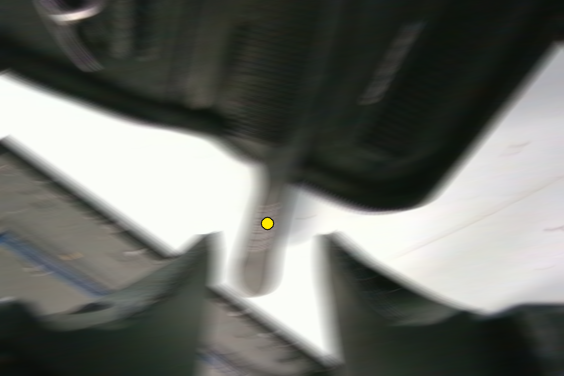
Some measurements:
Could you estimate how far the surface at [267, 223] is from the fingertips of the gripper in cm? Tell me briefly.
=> Something like 2.2 cm.
